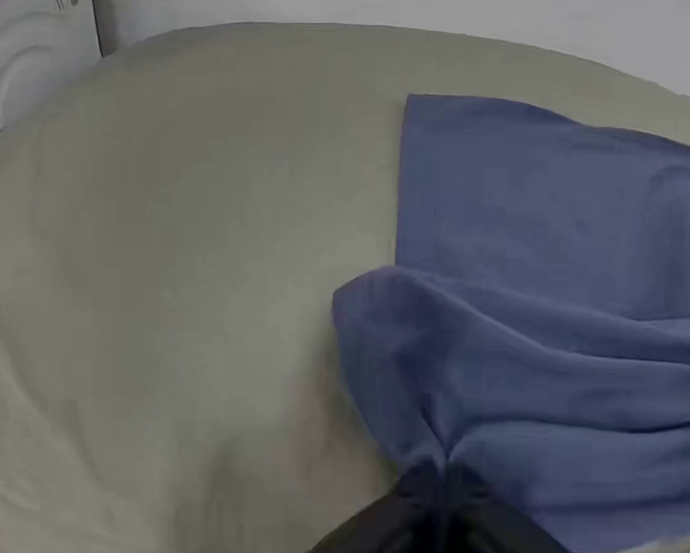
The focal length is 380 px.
What's the additional depth of the point at (x=362, y=79) compared with the point at (x=182, y=240), in cm? Answer: 18.1
Please identify which of the point at (x=307, y=195) and the point at (x=507, y=45) is nearest the camera. Answer: point at (x=307, y=195)
Where along the depth axis is the point at (x=218, y=45), counting from the camera, in cm? Answer: 59.9
How far from the camera would you say the point at (x=385, y=69) is, in cm? Answer: 41.3
the depth at the point at (x=376, y=9), in cm? Answer: 74.1
What's the straight distance from the point at (x=507, y=45) over to the point at (x=385, y=69), in cm? Answer: 42.3
Measure how far the point at (x=376, y=9) and the point at (x=218, y=45) are from each other. Report lengths in cm. Answer: 37.6
